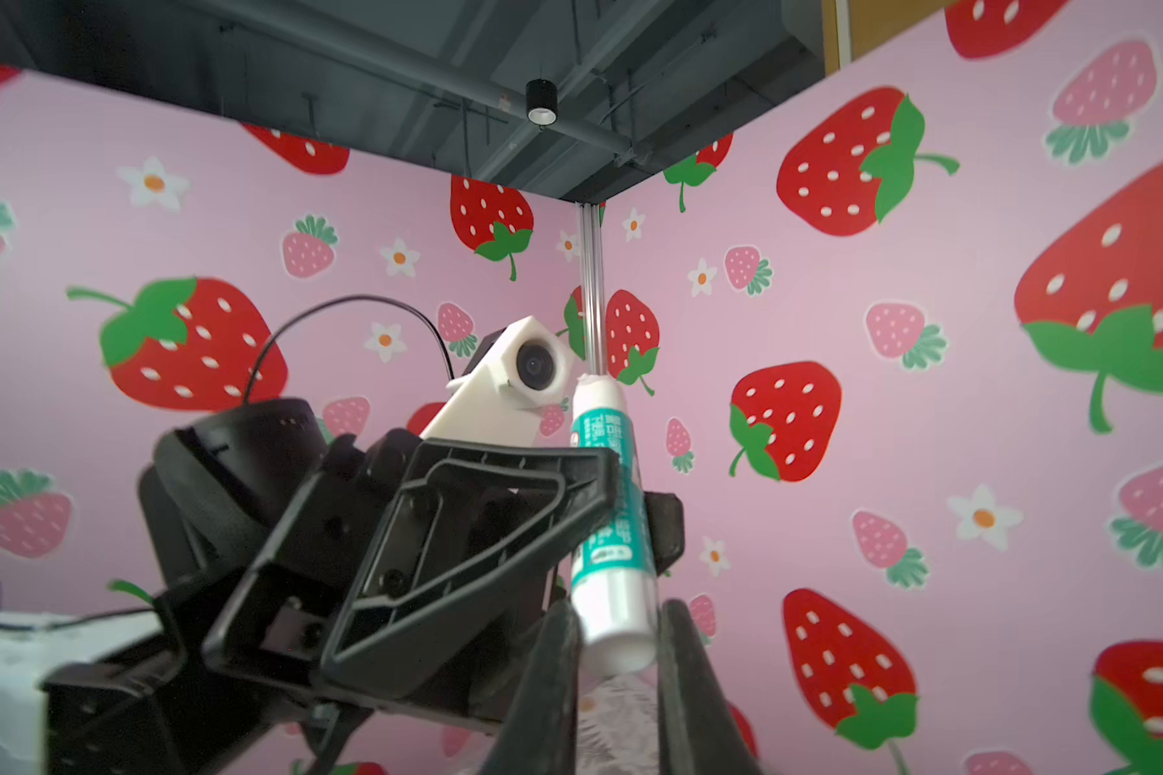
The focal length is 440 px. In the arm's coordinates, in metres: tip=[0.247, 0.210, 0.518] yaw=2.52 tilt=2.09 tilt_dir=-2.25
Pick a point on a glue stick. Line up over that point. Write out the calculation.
Glue stick: pixel (612, 561)
Spot straight below the gripper: (619, 631)
Gap right in the picture ≈ 0.000 m
Gap up in the picture ≈ -0.005 m, after correcting for the viewing angle (in raw pixels, the point is above the landing spot)
Picture right, in the arm's axes = (cos(yaw), sin(yaw)) = (cos(2.52), sin(2.52)) = (-0.813, 0.582)
Picture up, in the arm's axes = (-sin(yaw), cos(yaw)) = (-0.582, -0.813)
Move = gap right × picture right + gap up × picture up = 0.000 × (-0.813, 0.582) + (-0.005) × (-0.582, -0.813) = (0.003, 0.004) m
Goal = tip + move = (0.247, 0.210) + (0.003, 0.004) = (0.250, 0.214) m
Distance to move = √(0.003² + 0.004²) = 0.005 m
Lined up to begin with (within 0.02 m)? 0.005 < 0.02, so yes
